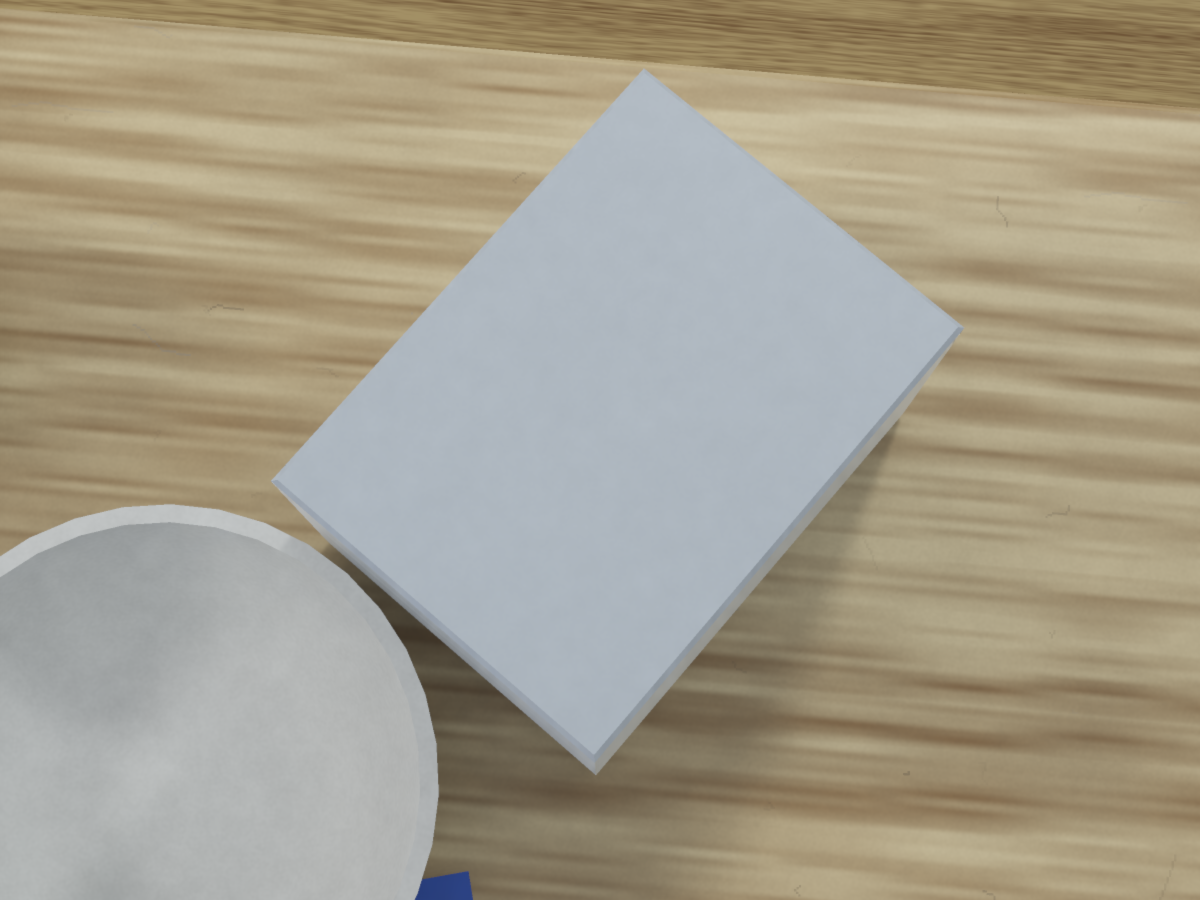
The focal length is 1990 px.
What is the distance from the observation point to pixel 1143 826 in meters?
0.351

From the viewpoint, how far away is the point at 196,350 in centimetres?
36.8

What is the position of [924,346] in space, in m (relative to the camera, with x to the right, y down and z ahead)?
(0.049, -0.016, 0.301)

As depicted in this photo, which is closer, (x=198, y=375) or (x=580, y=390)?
(x=580, y=390)

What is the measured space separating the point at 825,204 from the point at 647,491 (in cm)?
9.9

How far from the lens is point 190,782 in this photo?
34.9 centimetres

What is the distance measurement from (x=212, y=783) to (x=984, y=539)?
0.144 meters

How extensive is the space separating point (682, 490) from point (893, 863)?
0.308 feet

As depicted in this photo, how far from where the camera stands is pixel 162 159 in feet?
1.230

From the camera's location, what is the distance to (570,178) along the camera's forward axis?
306mm

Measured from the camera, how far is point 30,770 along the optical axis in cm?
34.7

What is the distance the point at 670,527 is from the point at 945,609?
83 millimetres

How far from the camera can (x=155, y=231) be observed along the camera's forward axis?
37.2 cm

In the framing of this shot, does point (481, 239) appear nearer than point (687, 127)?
No

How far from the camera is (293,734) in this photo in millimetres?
350

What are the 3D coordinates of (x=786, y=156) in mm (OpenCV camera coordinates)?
(35, -55, 375)
